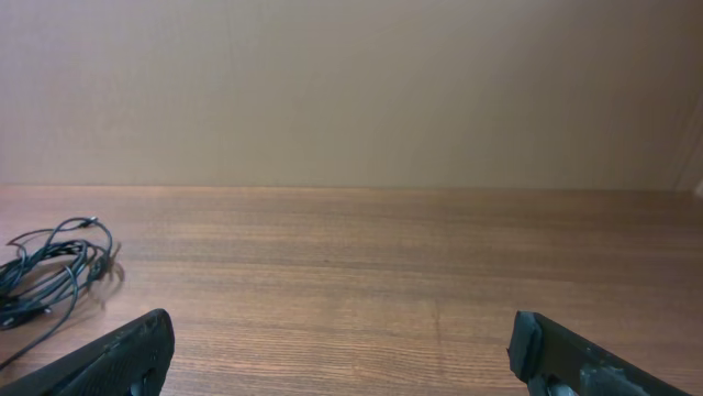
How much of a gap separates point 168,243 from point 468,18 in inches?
20.76

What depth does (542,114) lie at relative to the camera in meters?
0.566

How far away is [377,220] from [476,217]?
149 millimetres

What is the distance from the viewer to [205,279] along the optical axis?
0.409 m

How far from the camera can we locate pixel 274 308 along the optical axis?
0.366 m

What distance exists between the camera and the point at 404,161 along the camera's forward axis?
61.5cm

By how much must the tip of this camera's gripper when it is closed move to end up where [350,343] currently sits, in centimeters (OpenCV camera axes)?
(0.3, 9.9, 22.9)

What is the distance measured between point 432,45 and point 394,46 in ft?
0.182

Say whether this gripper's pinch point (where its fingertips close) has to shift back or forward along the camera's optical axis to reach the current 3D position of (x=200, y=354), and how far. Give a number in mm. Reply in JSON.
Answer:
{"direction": "forward", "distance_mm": 220}

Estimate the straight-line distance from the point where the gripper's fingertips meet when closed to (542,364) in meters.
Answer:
0.048

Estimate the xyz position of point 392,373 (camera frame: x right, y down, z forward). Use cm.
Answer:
(3.7, 14.7, 29.5)

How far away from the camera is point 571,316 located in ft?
1.144

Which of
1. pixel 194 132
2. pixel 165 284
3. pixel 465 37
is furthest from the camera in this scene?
pixel 194 132

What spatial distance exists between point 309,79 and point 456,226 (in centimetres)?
31.8

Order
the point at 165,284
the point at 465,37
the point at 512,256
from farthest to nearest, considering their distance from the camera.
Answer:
1. the point at 465,37
2. the point at 512,256
3. the point at 165,284

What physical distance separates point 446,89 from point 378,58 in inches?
4.60

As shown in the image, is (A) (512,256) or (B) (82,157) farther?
(B) (82,157)

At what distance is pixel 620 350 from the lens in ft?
1.022

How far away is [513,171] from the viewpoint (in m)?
0.612

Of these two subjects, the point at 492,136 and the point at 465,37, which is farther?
the point at 492,136

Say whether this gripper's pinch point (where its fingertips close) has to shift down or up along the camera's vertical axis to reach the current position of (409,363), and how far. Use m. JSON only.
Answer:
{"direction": "down", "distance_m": 0.107}

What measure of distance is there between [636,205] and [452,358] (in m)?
0.465

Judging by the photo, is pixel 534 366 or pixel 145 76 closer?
pixel 534 366

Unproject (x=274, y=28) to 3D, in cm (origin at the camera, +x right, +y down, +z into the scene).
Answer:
(-11.1, -25.3, 53.3)

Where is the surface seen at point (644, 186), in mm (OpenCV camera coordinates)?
(513, -18, 611)

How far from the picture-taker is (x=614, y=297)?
372 mm

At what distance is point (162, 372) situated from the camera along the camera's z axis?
0.089 m
